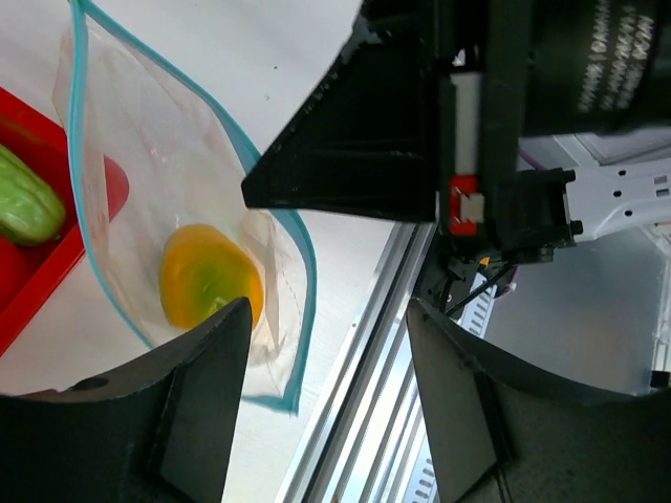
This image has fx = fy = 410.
The surface at column 506, row 137 lies at roughly 113 millimeters from the camera.
The 3D distance between the surface at column 506, row 137 and the surface at column 571, row 388 comes to 70 millimeters.
Subtracting the depth of the orange-yellow toy mango at column 210, row 278 from that of the surface at column 112, row 256 gives 71 millimeters.
